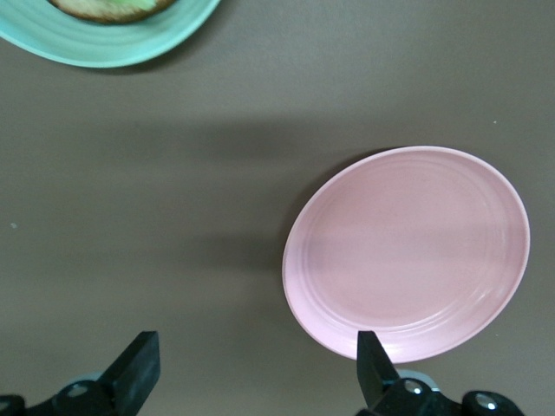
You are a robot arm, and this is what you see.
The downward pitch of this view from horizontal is 70°.
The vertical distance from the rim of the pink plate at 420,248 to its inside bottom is 2.2cm.
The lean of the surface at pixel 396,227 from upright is 90°.
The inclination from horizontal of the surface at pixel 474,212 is 30°.
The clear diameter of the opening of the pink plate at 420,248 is 19.1cm.
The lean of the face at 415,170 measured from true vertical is 67°.
